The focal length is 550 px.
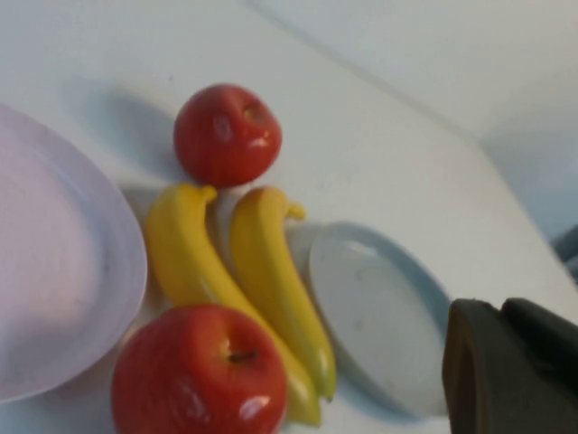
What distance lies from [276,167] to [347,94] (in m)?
0.300

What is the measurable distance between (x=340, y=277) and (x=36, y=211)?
245 millimetres

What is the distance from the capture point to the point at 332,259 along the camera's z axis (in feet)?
1.550

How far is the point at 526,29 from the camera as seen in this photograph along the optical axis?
0.845m

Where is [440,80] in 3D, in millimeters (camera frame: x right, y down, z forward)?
(250, -240, 894)

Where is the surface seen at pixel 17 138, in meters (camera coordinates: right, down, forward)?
(-0.158, -0.053, 0.327)

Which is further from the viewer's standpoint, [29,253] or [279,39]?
[279,39]

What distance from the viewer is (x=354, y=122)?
720mm

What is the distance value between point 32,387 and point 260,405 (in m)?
0.098

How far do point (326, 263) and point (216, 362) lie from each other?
0.240 meters

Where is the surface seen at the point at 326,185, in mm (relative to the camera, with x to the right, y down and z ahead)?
(41, -44, 559)

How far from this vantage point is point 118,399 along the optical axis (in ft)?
0.765

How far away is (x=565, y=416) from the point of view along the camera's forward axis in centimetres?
6.7

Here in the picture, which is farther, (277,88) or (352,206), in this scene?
(277,88)

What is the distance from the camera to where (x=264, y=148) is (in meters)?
0.393

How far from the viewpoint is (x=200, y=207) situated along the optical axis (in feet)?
1.155

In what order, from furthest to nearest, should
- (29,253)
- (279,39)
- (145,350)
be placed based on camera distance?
(279,39) → (29,253) → (145,350)

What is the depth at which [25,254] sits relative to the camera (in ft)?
0.945

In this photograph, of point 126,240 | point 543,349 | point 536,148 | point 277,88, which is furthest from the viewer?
point 536,148

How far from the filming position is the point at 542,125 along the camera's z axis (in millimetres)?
1021

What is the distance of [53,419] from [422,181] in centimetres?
58.9

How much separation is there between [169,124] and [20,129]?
14.1 cm

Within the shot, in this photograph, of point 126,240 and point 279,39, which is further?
point 279,39
